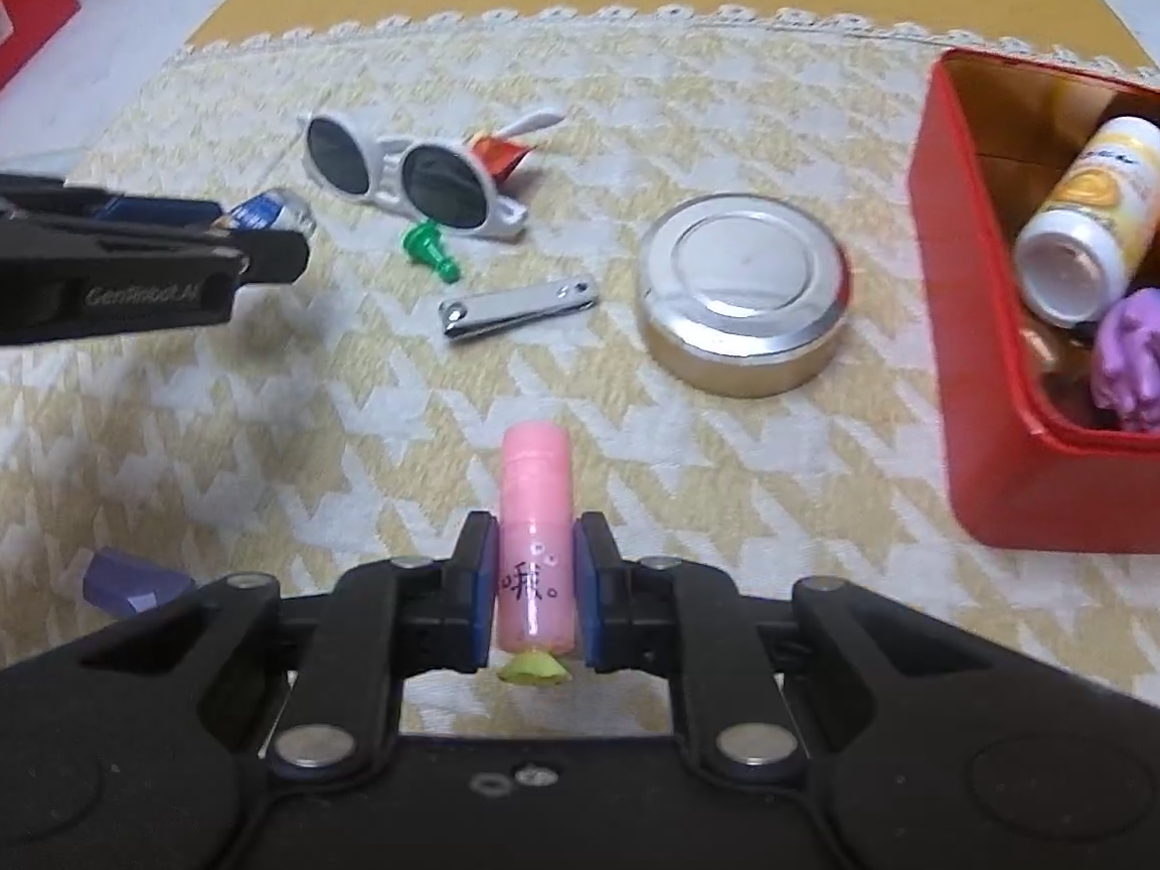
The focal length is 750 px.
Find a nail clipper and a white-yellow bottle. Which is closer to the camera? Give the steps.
Nail clipper: at (520, 308), depth ≈ 26.9 cm
White-yellow bottle: at (1099, 218), depth ≈ 19.9 cm
Depths: 19.9 < 26.9
Closer: white-yellow bottle
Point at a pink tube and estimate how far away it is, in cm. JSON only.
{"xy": [532, 540], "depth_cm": 13.6}
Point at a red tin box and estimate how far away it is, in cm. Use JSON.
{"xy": [978, 374], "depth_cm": 19.1}
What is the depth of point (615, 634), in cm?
9.8
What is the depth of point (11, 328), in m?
0.128
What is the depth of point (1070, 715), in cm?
5.0
